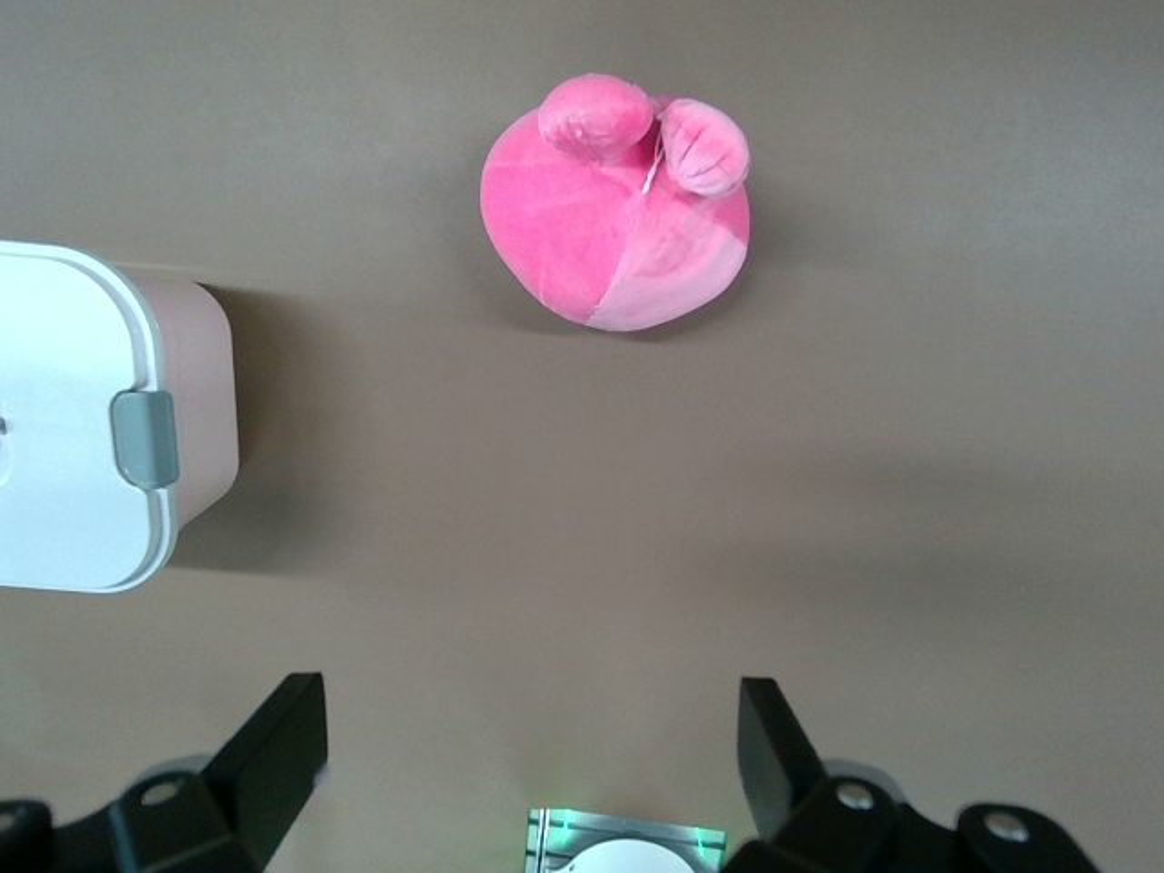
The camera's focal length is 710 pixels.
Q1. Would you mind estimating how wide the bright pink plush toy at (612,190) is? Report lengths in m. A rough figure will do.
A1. My estimate is 0.18 meters.

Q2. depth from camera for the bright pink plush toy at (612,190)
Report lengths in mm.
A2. Roughly 403 millimeters from the viewpoint.

